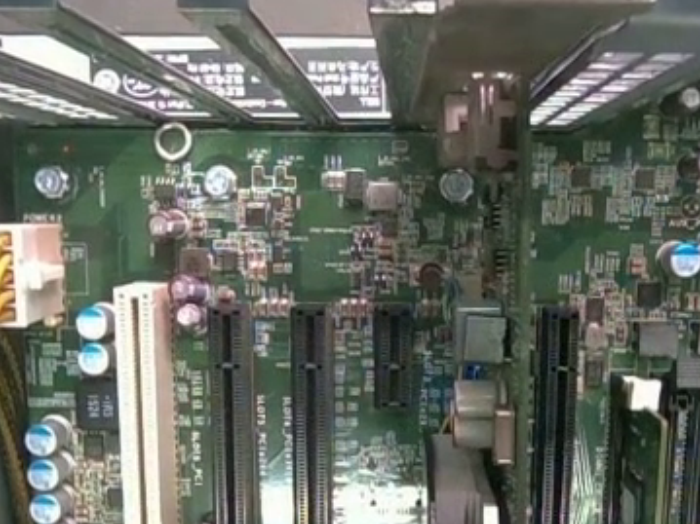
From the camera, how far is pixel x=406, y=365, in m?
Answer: approx. 0.192 m
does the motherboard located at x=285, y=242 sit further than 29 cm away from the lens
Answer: no
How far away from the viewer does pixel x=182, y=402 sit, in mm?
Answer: approx. 199 mm
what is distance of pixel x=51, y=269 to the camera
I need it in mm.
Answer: approx. 191 mm
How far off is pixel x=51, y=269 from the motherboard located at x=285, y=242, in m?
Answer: approx. 0.056 m
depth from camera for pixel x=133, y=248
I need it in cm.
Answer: approx. 19.8 cm
